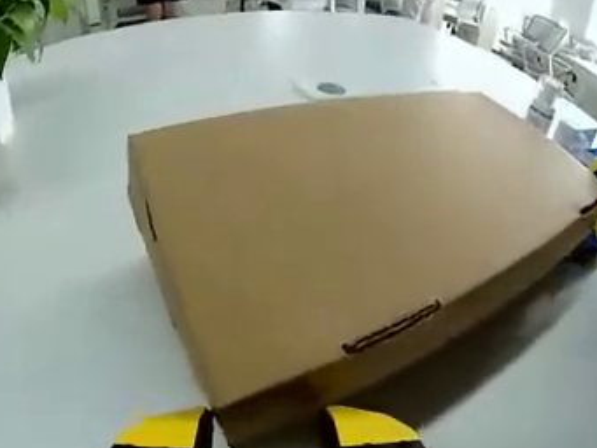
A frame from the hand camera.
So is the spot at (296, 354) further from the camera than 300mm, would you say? No.
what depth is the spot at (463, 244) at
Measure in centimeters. 14.5cm.
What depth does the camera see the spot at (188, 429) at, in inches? 3.5in.
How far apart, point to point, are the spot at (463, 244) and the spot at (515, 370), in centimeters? 12.8cm.
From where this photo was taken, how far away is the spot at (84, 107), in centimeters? 41.3cm.
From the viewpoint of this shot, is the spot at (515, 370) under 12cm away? No.
